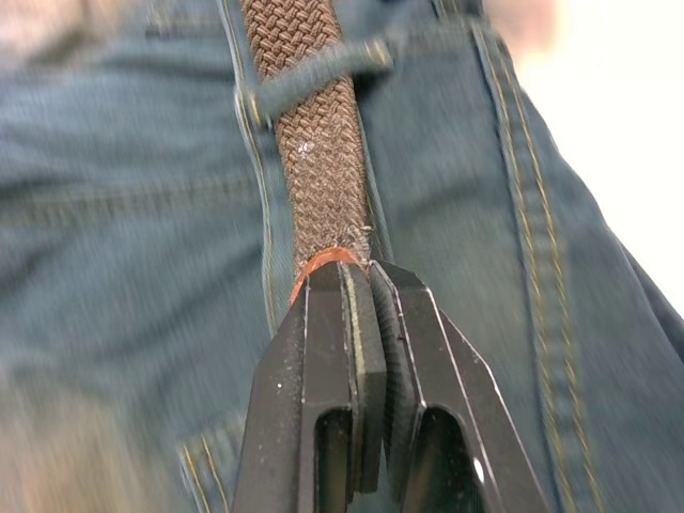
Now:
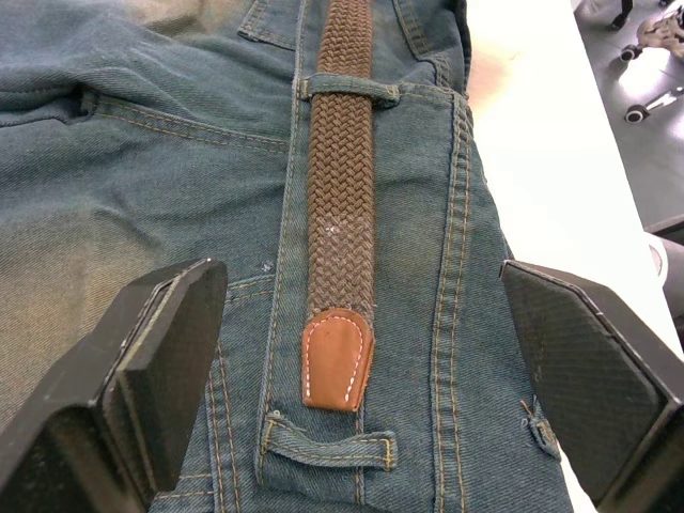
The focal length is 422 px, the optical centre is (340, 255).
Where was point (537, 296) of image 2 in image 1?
on the gripper
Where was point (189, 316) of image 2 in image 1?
on the gripper
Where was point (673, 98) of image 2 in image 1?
out of view
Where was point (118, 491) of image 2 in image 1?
on the gripper
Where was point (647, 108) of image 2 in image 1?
out of view
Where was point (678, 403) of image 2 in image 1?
on the gripper
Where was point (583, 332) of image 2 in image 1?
on the gripper
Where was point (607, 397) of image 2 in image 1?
on the gripper
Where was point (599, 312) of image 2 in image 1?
on the gripper
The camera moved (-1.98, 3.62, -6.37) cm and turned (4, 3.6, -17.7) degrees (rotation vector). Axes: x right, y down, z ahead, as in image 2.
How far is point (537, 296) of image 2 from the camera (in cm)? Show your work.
Match in image 1: it moves with the camera, so can't triangulate
Estimated depth: about 8.5 cm
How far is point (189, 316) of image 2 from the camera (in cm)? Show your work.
Match in image 1: it moves with the camera, so can't triangulate
Estimated depth: about 7.4 cm
